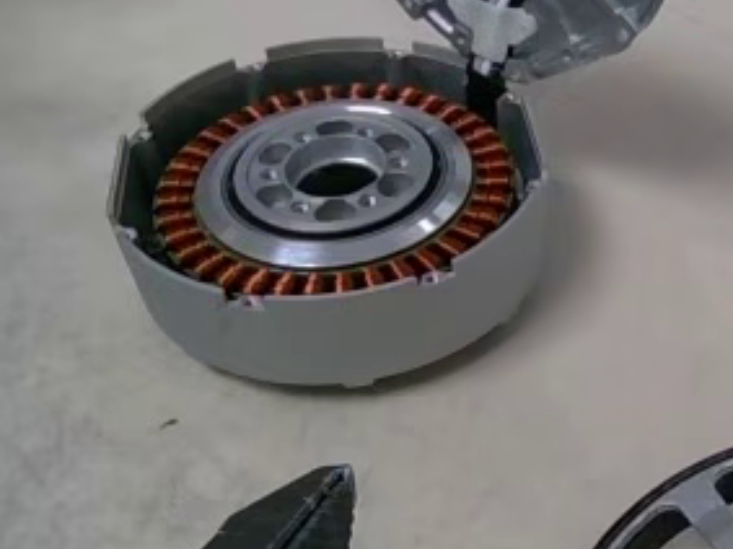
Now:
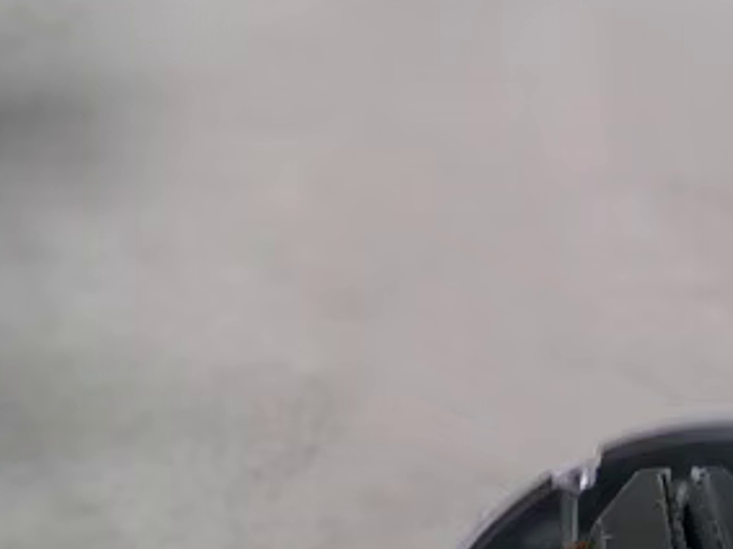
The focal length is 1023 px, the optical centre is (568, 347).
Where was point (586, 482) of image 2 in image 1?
[258, 70]
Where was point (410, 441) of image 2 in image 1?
hidden
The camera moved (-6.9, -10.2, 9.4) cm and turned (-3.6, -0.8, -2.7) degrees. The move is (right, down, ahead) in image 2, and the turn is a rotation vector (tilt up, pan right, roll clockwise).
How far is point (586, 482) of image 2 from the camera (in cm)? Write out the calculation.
Match in image 1: (258, 70)
Lens distortion: small
Without the rotation = (258, 70) rotated by (3.6, 0.8, 2.7) degrees = (283, -13)
Shift in y = -13 − 482 = -495 px
Pixels from centre = -13 − 347 = -360 px
Depth = (focal length × move down − pixels from centre × move ahead) ÷ shift = (1023 × (-10.2) − (-360) × 9.4) ÷ (-495) = (-10434.6 − (-3384)) ÷ (-495) = -7050.6 ÷ (-495) = 14.2 cm
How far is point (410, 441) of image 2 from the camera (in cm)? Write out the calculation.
Match in image 1: hidden, so can't triangulate
Estimated depth ≈ 17.5 cm
